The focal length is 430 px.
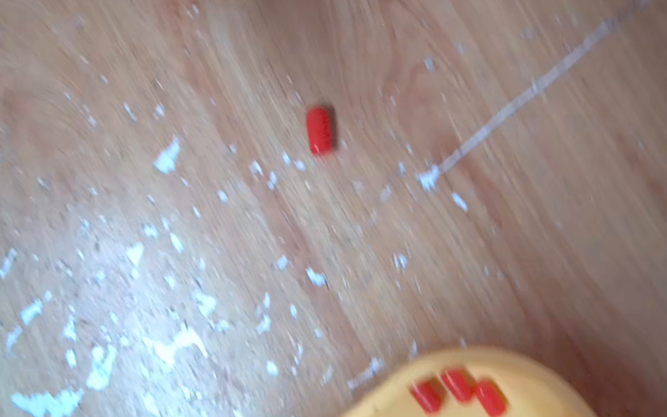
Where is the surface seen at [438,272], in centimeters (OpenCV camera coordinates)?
(5.5, 3.1, 21.9)

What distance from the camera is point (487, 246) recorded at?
0.718ft

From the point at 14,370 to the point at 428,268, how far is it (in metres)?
0.227

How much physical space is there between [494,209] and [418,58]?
86mm

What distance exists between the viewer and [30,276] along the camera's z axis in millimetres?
238

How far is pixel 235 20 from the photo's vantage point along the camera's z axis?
0.249m

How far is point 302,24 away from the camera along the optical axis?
24.5cm

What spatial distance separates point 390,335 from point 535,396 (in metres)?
0.078

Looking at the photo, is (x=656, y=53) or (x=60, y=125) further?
(x=60, y=125)

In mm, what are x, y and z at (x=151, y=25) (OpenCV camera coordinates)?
(-101, -94, 253)

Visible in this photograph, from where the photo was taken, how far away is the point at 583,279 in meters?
0.212

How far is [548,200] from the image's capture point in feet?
0.721

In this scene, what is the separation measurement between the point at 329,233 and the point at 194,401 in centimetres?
10.8

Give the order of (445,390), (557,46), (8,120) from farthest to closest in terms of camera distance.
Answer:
1. (8,120)
2. (557,46)
3. (445,390)

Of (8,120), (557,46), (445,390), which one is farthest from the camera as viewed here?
(8,120)

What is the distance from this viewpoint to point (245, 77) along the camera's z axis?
0.800 ft

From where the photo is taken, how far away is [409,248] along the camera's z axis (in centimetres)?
22.2

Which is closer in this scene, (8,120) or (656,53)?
(656,53)

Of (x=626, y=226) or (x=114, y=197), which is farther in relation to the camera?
(x=114, y=197)

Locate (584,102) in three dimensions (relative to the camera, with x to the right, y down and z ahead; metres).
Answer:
(0.133, -0.051, 0.226)

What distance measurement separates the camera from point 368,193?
22.8 cm

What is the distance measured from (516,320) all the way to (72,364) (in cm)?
23.5

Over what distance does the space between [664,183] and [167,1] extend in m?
0.283
